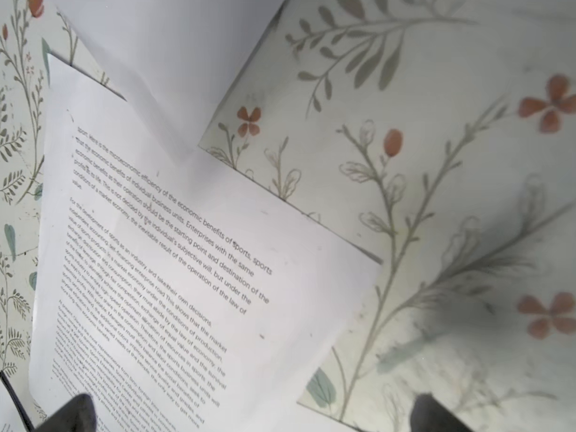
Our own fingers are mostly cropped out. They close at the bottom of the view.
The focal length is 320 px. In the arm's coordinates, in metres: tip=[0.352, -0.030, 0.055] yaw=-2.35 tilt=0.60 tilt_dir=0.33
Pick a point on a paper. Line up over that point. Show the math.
Paper: pixel (200, 292)
Going straight down, the gripper lands at: (310, 337)
Error right in the picture: about -0.060 m
Error up in the picture: about 0.007 m
Picture right, in the arm's axes = (cos(yaw), sin(yaw)) = (cos(-2.35), sin(-2.35)) = (-0.703, -0.711)
Picture up, in the arm's axes = (-sin(yaw), cos(yaw)) = (0.711, -0.703)
Move = error right * picture right + error up * picture up = -0.060 * (-0.703, -0.711) + 0.007 * (0.711, -0.703) = (0.047, 0.038) m
New position = tip + move = (0.352, -0.030) + (0.047, 0.038) = (0.399, 0.008) m
Distance to move = sqrt(0.047^2 + 0.038^2) = 0.060 m
Already lined up (within 0.02 m)? 0.060 >= 0.02, so no
